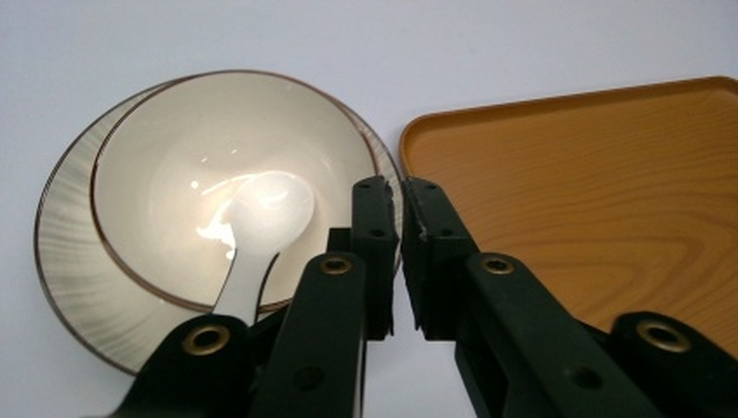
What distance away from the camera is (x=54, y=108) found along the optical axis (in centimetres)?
23.5

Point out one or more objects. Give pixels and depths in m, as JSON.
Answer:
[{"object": "white spoon", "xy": [260, 216], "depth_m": 0.209}]

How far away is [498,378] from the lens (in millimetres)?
68

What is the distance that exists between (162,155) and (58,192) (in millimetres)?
58

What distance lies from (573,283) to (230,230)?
21.2 centimetres

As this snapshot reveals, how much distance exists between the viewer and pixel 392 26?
329 mm

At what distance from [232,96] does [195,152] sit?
34 mm

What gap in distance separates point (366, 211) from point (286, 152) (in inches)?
4.98

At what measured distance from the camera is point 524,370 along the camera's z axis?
0.053 metres

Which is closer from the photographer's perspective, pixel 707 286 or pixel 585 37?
pixel 707 286

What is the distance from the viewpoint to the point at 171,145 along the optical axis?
0.589ft

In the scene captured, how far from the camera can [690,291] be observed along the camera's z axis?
25.4cm

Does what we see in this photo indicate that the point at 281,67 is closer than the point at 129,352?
No

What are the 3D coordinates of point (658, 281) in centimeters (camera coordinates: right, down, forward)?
(19.6, 4.9, 25.3)

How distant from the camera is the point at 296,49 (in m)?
0.294

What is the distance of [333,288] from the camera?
0.070 meters

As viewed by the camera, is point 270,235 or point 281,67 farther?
point 281,67

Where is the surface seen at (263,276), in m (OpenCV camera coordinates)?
(-0.055, 0.035, 0.195)
